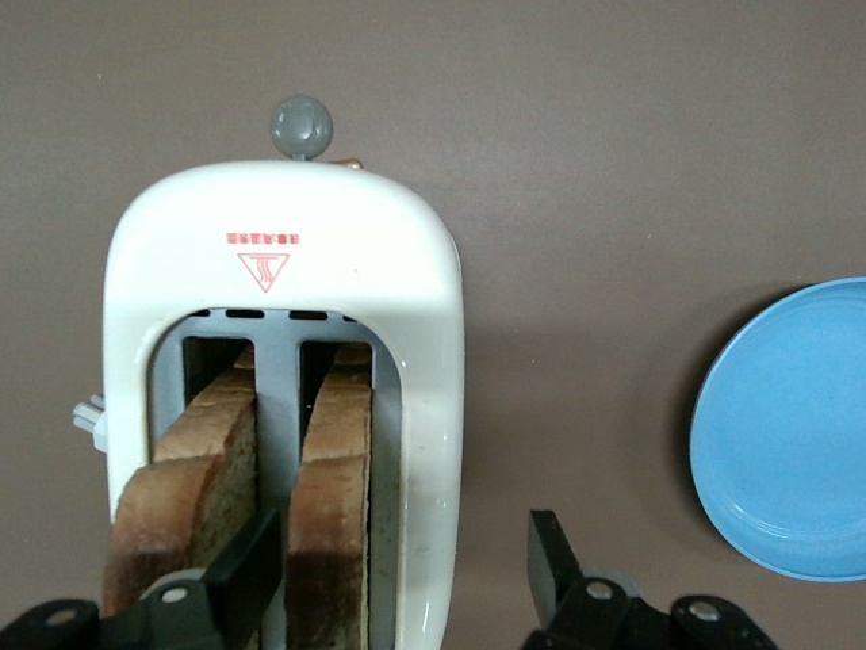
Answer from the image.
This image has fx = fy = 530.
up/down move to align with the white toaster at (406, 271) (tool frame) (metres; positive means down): -0.081
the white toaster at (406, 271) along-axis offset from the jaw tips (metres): 0.021
